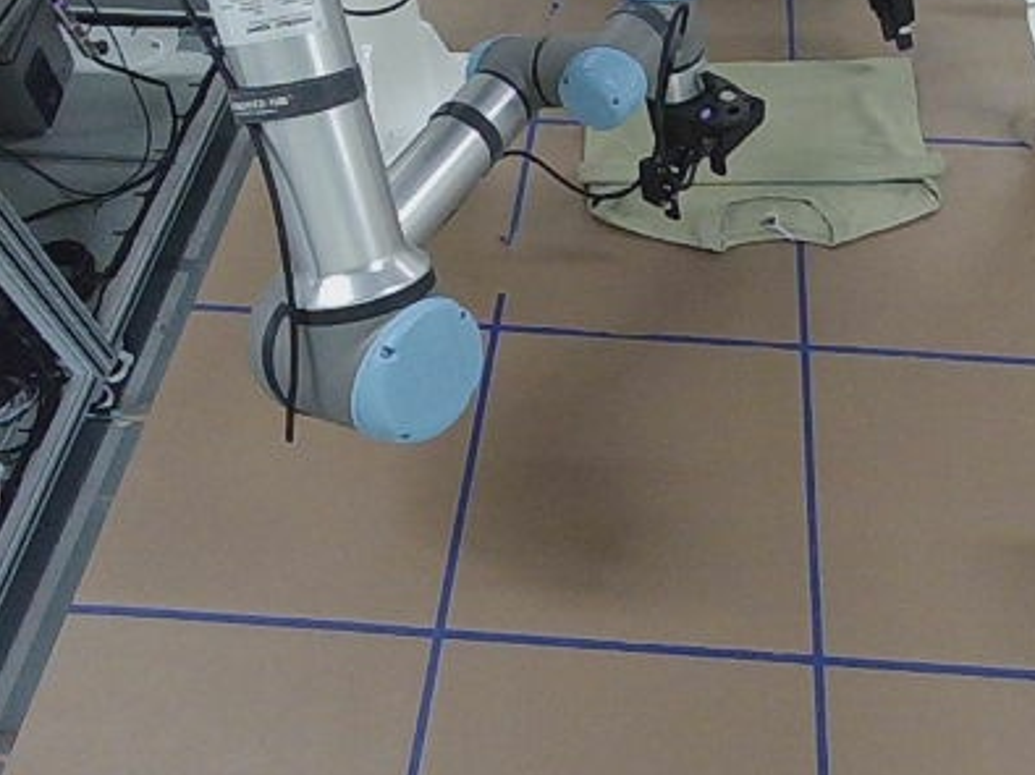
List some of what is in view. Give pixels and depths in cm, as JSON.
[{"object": "black box device", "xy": [27, 85], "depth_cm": 243.0}]
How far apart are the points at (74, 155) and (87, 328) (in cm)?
66.4
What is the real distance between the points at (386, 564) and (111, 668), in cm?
29.1
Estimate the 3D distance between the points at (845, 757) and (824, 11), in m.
1.205
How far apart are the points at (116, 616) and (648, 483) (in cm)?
58.9
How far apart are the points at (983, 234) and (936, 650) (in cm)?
61.2
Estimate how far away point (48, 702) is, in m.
0.976
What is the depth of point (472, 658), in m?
1.004
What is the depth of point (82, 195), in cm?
236.7
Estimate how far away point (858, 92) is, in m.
1.488
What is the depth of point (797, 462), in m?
1.137
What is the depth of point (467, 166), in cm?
94.8
